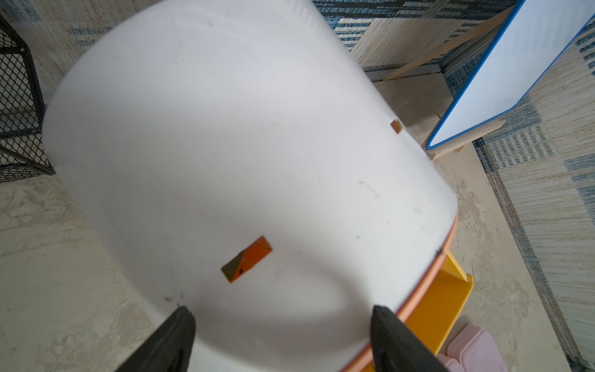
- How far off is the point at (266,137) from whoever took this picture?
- The point at (266,137) lies at roughly 108 millimetres from the camera.
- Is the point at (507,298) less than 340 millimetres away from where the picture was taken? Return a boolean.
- False
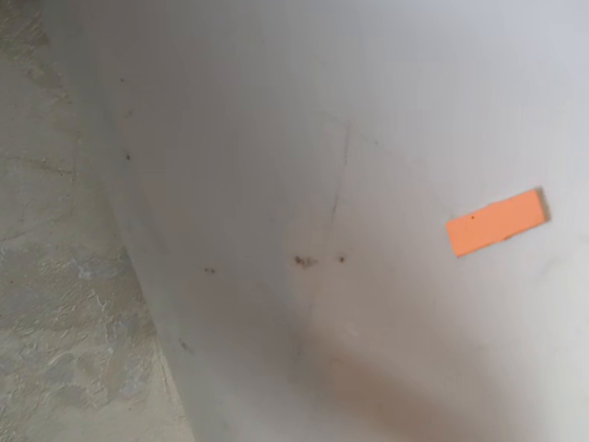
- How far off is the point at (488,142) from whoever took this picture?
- The point at (488,142) lies at roughly 106 millimetres from the camera.
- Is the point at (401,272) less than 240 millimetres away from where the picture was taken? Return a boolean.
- True
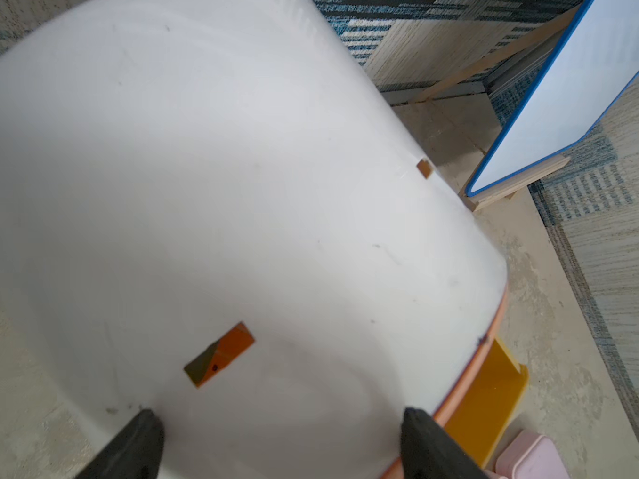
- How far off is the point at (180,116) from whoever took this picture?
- The point at (180,116) lies at roughly 106 millimetres from the camera.
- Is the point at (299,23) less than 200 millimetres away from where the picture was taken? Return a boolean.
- True
